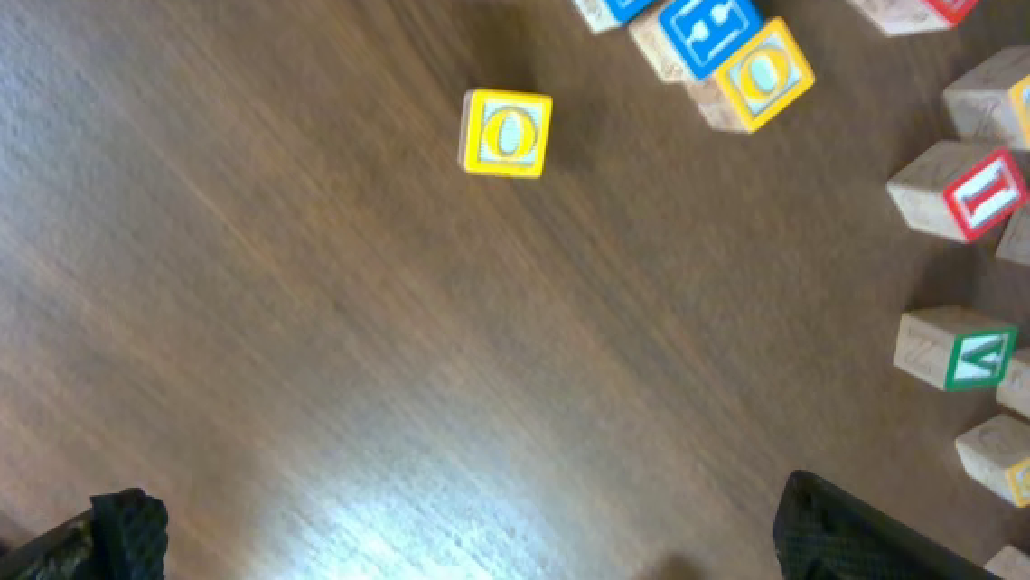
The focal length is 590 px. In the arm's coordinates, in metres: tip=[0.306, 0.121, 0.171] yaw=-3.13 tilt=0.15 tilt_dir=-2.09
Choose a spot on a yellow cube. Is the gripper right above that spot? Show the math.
Yellow cube: pixel (506, 121)
Spot straight below the gripper: (418, 259)
Error right in the picture ≈ 0.033 m
Error up in the picture ≈ 0.061 m
Picture right, in the arm's axes = (cos(yaw), sin(yaw)) = (cos(-3.13), sin(-3.13)) = (-1.000, -0.012)
Picture up, in the arm's axes = (-sin(yaw), cos(yaw)) = (0.012, -1.000)
Move = error right · picture right + error up · picture up = 0.033 · (-1.000, -0.012) + 0.061 · (0.012, -1.000) = (-0.032, -0.061) m
Goal = tip + move = (0.306, 0.121) + (-0.032, -0.061) = (0.274, 0.060) m
Distance to move = √((-0.032)² + (-0.061)²) = 0.069 m
Lined up (within 0.02 m)? 0.069 ≥ 0.02, so no
